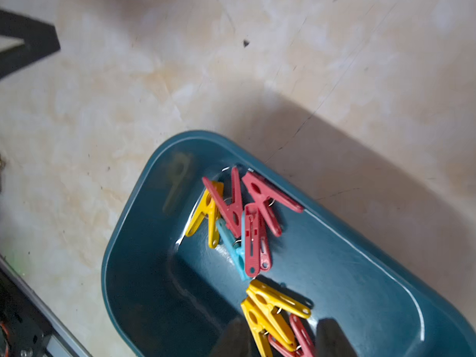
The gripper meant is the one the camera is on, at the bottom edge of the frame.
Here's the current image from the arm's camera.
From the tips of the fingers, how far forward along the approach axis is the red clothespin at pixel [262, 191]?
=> Looks like 13.0 cm.
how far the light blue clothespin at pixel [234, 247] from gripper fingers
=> Around 13.7 cm, I'd say.
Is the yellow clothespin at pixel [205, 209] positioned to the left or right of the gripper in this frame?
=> Left!
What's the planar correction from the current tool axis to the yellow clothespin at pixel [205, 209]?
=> Move 6.6 cm left and 2.7 cm down.
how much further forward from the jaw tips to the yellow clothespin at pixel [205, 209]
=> 13.9 cm forward.
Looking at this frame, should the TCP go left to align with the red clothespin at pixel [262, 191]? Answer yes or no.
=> Yes
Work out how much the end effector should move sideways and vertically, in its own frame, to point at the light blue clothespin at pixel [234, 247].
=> Shift 3.9 cm left and 5.2 cm down.
